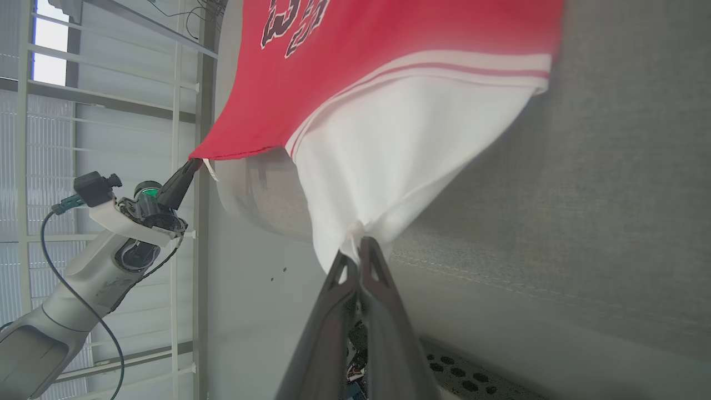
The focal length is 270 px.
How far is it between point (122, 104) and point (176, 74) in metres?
0.329

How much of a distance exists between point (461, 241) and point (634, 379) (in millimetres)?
92

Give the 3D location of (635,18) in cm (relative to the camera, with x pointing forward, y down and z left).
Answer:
(9.1, -6.4, -10.0)

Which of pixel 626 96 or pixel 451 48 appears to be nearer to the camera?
pixel 626 96

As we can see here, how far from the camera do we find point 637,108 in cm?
9.4

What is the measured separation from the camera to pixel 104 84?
55.02 inches

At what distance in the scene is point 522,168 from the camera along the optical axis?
0.413 ft

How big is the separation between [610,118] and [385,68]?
107 mm

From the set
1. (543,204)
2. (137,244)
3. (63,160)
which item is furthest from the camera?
(63,160)

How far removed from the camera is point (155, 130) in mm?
1572

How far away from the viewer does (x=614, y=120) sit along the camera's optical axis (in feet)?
0.326

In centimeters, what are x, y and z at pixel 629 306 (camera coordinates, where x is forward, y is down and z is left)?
(10.5, 4.3, -11.0)

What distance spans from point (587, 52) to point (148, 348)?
229.4 centimetres

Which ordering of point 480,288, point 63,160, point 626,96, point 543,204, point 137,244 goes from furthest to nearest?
point 63,160
point 137,244
point 480,288
point 543,204
point 626,96

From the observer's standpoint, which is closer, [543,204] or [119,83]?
[543,204]

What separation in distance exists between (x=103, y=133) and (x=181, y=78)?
1.697 feet

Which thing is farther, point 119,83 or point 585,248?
point 119,83

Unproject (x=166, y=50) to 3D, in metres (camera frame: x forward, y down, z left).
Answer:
(1.505, -0.834, 1.056)

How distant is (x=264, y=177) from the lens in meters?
0.389

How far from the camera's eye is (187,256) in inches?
64.44

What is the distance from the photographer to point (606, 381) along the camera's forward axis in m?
0.117

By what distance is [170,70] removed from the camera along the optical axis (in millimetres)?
1536

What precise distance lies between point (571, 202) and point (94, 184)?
0.470m
